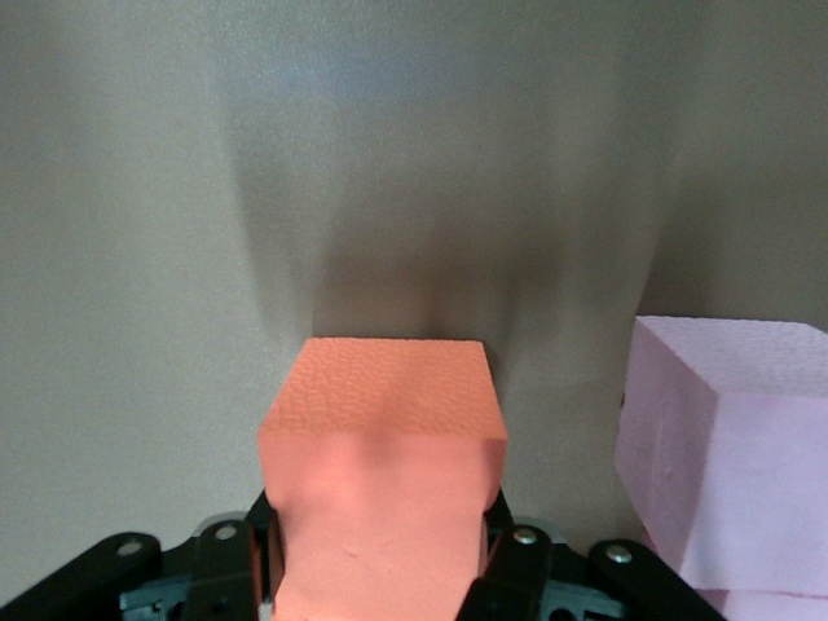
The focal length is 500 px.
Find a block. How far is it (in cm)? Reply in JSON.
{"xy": [383, 432], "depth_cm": 11.5}
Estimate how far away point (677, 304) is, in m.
0.174
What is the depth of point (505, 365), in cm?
18.0
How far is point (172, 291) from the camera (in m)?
0.168
